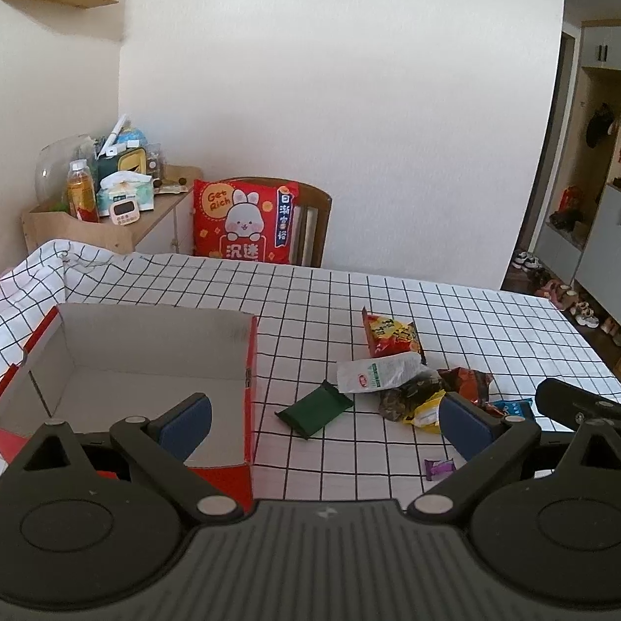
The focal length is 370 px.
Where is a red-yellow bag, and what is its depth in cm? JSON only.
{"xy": [390, 333], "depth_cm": 51.7}
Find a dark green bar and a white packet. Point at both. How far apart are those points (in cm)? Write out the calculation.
Dark green bar: at (313, 412), depth ≈ 44.3 cm
White packet: at (378, 373), depth ≈ 46.6 cm
Difference in the image plane ≈ 9.4 cm
Depth difference = 46.6 − 44.3 = 2.3 cm
Straight-line distance = √(difference in the image plane² + depth difference²) = √(9.4² + 2.3²) = 9.7 cm
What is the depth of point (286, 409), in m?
0.439
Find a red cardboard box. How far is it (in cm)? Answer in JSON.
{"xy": [251, 374], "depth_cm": 36.1}
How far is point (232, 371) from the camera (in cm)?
47.3
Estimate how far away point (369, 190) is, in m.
1.293
